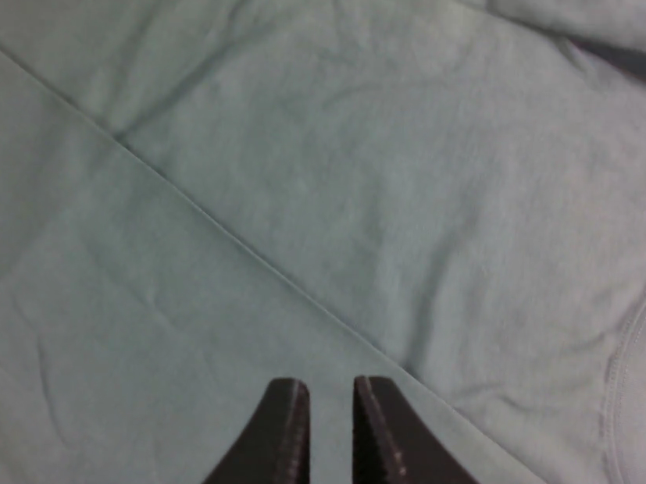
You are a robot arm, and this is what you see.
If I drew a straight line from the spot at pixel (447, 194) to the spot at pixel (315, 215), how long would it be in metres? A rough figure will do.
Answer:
Approximately 0.07 meters
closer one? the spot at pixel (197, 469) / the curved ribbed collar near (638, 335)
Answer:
The spot at pixel (197, 469)
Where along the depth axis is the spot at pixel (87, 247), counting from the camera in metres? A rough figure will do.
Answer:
Approximately 0.30 meters
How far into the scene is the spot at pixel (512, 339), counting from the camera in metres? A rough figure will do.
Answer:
Approximately 0.33 meters
